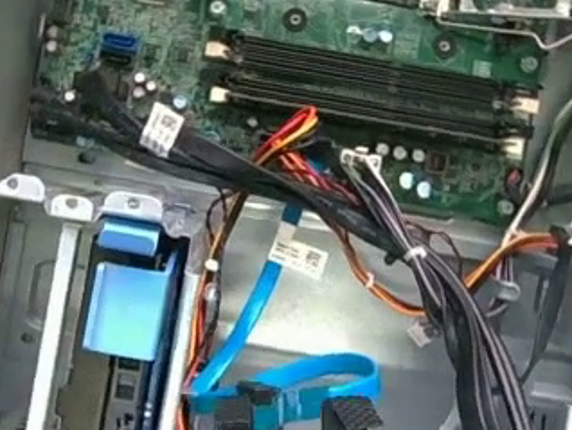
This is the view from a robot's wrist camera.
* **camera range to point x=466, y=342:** 10.9 in
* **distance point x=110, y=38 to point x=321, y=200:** 5.2 in
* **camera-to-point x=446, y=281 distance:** 11.6 in
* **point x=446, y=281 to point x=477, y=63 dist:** 4.8 in
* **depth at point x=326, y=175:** 12.0 in
